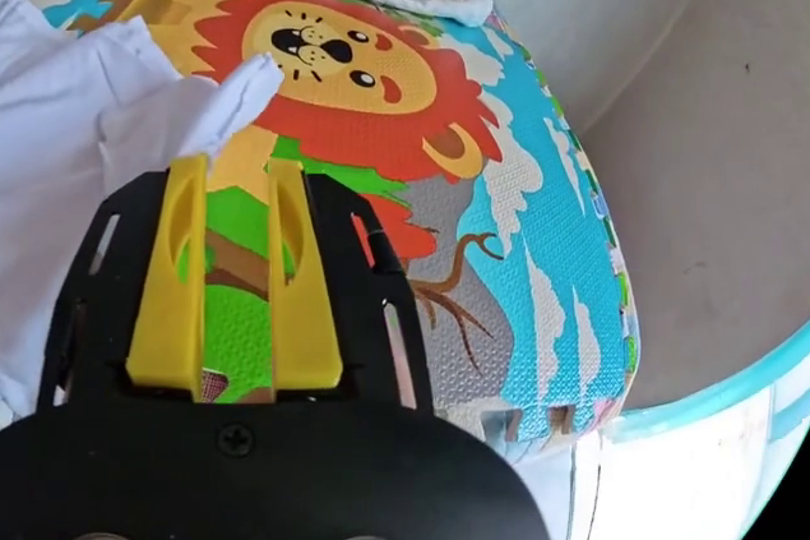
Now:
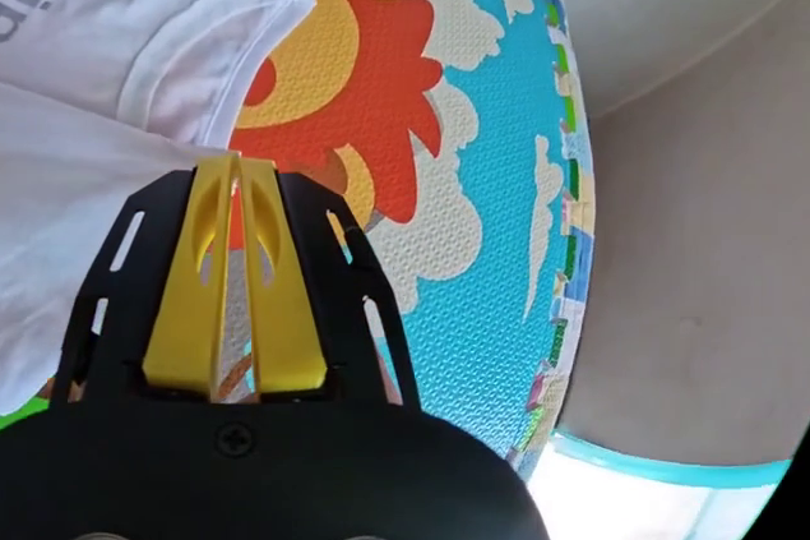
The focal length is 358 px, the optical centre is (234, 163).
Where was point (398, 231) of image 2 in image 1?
[500, 168]
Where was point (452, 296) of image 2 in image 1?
[542, 203]
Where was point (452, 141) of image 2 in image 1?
[502, 122]
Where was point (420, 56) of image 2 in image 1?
[465, 80]
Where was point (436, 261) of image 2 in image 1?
[525, 183]
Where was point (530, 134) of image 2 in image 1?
[539, 118]
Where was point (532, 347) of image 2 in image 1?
[596, 235]
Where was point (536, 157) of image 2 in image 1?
[548, 130]
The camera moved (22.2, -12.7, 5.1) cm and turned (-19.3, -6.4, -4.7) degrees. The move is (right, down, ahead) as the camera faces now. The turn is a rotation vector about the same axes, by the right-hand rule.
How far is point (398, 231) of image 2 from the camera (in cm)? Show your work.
Match in image 1: (500, 168)
Lens distortion: too large to triangulate
Estimated depth ≈ 24.5 cm
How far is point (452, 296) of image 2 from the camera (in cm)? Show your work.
Match in image 1: (542, 203)
Lens distortion: too large to triangulate
Estimated depth ≈ 23.1 cm
